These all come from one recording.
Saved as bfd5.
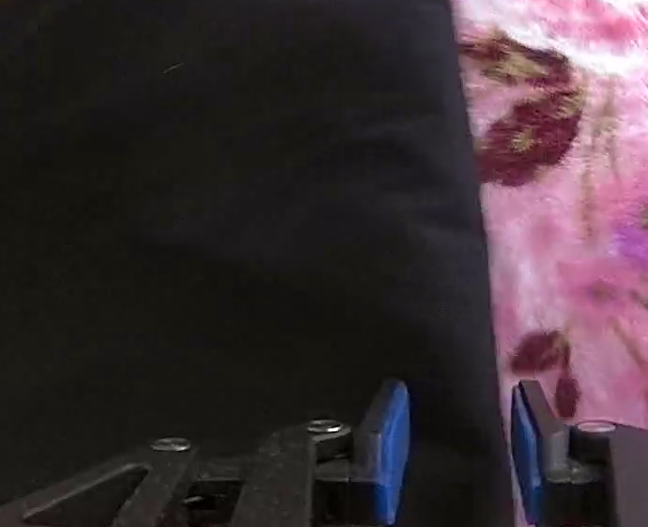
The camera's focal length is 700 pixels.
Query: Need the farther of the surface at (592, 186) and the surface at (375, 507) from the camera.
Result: the surface at (592, 186)
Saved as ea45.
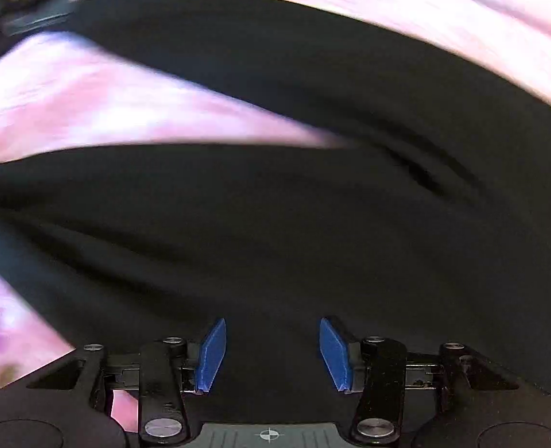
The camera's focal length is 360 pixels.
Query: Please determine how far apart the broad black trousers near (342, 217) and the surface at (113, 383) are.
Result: 210 mm
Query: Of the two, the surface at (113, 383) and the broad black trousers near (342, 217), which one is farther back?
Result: the broad black trousers near (342, 217)
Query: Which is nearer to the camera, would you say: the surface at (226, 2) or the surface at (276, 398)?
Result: the surface at (276, 398)
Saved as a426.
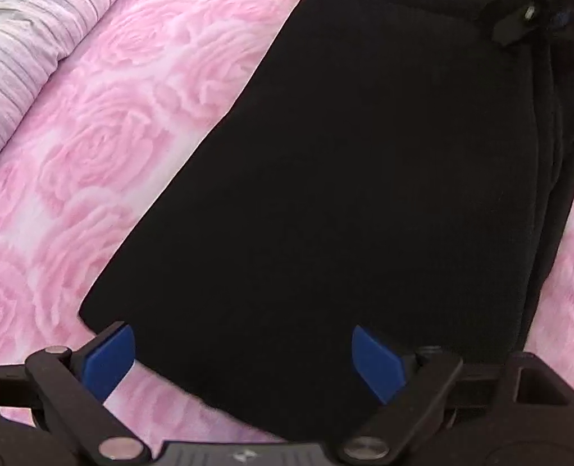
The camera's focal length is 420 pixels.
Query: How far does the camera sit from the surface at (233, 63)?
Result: 315 mm
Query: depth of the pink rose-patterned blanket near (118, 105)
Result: 323 mm
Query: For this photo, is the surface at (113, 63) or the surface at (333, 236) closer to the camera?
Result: the surface at (333, 236)
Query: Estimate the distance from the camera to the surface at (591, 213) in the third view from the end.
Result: 206 mm
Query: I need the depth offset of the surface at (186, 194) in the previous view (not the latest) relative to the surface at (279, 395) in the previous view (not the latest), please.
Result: 76 mm
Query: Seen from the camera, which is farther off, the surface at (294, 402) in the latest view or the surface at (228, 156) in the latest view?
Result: the surface at (228, 156) in the latest view
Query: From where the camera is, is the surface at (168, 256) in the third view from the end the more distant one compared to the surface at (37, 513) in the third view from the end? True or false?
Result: true
